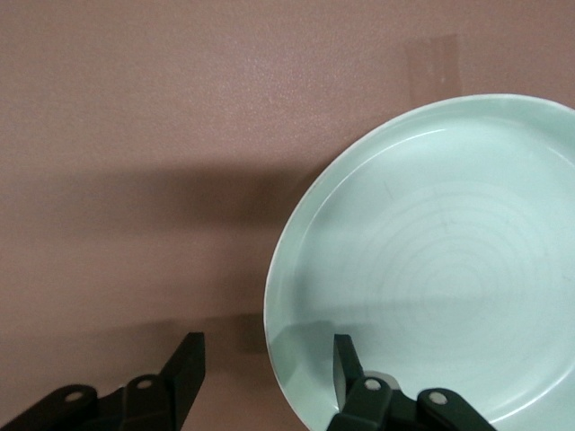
Can you tell how far the green plate near <440, 269> is from the camera (meters)?
0.165

Quick one: depth of the point at <93, 294> (meters)?
0.158

Looking at this photo, what's the depth of the point at <345, 17> (meters)?
0.141

